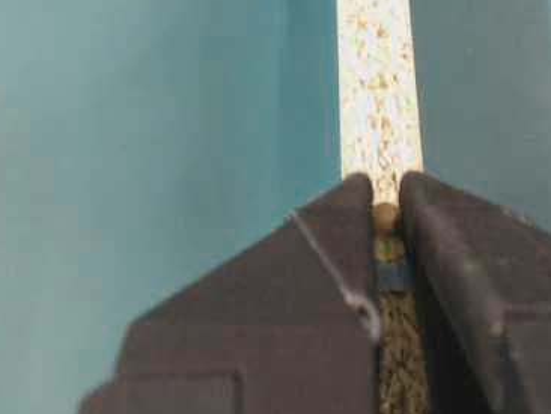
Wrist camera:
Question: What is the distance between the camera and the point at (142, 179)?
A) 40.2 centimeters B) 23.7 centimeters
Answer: B)

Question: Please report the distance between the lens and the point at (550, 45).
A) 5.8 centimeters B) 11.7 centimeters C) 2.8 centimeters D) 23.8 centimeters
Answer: D)

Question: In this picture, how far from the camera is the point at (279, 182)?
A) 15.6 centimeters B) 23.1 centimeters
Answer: B)

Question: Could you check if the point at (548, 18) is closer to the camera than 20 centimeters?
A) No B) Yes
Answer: A)

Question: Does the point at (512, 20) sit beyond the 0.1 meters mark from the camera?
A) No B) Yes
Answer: B)

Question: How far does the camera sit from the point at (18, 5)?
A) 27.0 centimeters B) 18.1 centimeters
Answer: A)

